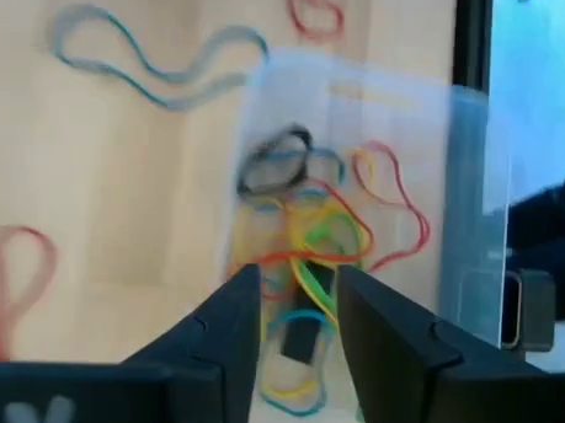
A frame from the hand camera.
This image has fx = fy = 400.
1. Checking: how far is the point at (330, 161) from my camera right now? Round it.
27 centimeters
2. Which of the point at (26, 301) and the point at (491, 240) is at the greater distance from the camera?
The point at (491, 240)
3. Could you estimate how far the point at (201, 188) is from the camera? Round it.
24 centimeters
4. Tell me how far into the scene the point at (390, 209) sits, measured from the camera. Round it.
27 centimeters
5. Is the point at (265, 272) less than 10 centimeters out from the lens?
No
